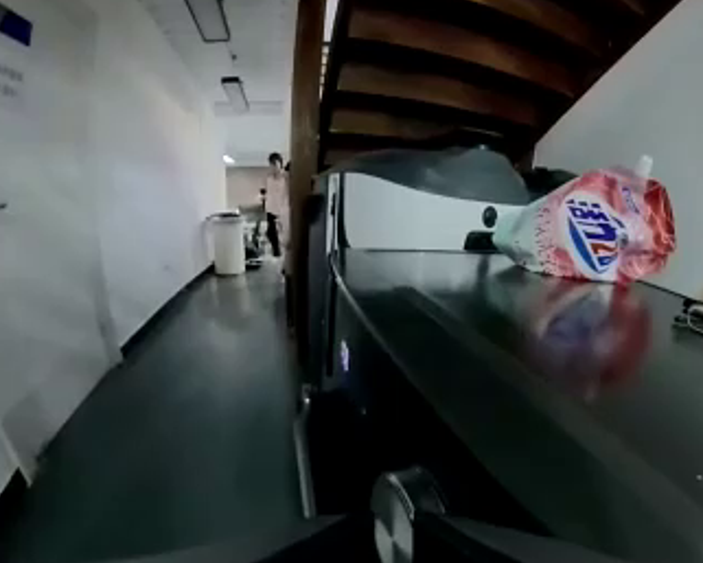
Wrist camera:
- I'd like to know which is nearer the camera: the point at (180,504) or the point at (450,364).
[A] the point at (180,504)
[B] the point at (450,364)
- [B] the point at (450,364)
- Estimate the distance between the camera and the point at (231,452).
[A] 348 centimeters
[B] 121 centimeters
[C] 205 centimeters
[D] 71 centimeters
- [B] 121 centimeters
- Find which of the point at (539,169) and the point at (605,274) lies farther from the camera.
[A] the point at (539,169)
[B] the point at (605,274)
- [A] the point at (539,169)
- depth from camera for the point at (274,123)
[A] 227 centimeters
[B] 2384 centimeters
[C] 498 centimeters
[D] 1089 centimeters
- [C] 498 centimeters
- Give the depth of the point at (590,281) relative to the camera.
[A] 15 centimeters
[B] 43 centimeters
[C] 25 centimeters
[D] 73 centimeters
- [B] 43 centimeters
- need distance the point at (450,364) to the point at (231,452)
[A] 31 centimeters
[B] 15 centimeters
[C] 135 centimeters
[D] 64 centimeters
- [C] 135 centimeters
